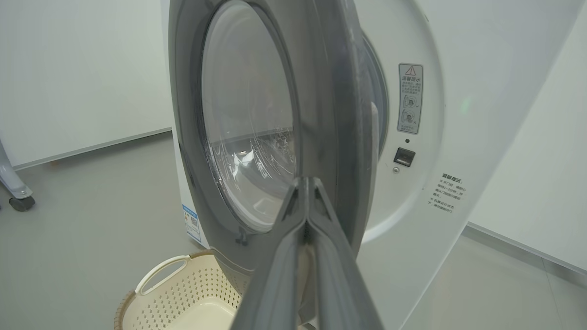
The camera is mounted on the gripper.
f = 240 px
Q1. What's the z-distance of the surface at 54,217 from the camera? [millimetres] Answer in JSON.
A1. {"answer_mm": 687}

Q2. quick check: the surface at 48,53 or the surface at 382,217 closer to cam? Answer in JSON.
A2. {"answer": "surface at 382,217"}

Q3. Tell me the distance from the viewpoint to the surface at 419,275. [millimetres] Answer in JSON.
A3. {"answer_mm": 318}

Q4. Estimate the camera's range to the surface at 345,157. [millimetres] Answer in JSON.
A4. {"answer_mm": 130}

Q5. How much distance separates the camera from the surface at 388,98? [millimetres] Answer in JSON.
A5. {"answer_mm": 293}

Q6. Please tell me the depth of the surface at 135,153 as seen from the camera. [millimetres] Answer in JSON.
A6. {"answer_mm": 1137}

